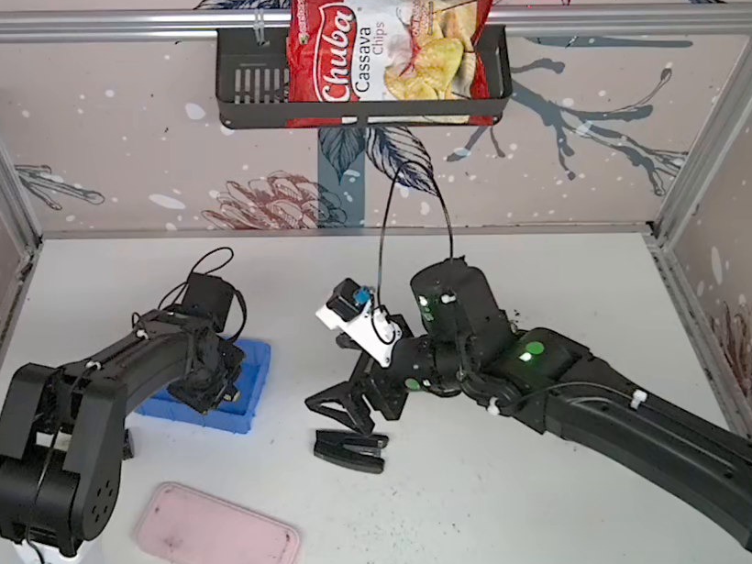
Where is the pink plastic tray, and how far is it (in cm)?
(182, 525), 87.4 cm
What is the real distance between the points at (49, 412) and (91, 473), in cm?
8.1
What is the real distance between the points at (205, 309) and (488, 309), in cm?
35.3
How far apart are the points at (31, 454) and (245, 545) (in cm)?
39.1
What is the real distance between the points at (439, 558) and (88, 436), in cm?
53.2
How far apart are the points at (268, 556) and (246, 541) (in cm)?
3.5
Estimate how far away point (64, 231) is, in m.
1.270
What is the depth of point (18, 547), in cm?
54.6
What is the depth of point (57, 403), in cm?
56.5
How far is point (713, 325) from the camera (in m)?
1.141
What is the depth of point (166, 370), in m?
0.677
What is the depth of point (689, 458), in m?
0.484
